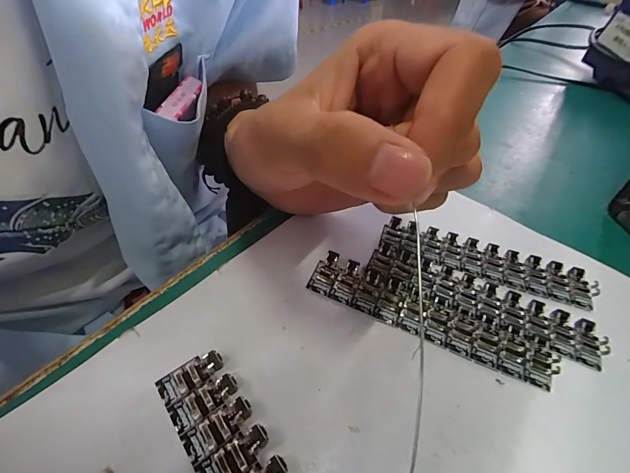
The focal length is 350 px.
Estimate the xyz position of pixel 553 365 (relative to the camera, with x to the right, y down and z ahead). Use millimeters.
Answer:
(100, 54, 149)

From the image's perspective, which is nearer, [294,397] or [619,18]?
[294,397]

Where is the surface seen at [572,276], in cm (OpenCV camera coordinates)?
(13.7, 2.1, 18.8)

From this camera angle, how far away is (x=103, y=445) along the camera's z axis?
0.380 ft

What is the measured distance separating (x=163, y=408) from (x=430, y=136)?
0.128m

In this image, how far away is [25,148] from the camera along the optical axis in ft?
0.550

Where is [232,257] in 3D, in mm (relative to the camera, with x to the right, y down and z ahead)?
(-42, 11, 181)

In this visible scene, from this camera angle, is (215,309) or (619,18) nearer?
(215,309)

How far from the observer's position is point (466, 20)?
147.4 cm

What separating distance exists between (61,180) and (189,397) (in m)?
0.139

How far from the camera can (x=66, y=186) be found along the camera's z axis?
19.1 cm

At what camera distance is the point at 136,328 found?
14.6 cm

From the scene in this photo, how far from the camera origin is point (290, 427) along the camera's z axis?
12.6 centimetres

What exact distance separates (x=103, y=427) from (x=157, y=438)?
19 mm

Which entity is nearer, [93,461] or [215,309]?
[93,461]

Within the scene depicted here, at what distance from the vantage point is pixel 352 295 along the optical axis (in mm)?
167

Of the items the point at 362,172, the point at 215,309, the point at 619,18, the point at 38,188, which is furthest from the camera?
the point at 619,18

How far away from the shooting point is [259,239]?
192 mm

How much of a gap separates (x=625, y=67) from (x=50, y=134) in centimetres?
57.9

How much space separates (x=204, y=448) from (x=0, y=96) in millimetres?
167

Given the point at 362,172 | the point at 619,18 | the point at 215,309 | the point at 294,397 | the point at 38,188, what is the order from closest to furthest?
the point at 362,172
the point at 294,397
the point at 215,309
the point at 38,188
the point at 619,18

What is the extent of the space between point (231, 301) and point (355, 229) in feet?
0.278

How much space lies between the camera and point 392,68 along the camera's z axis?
0.126 meters
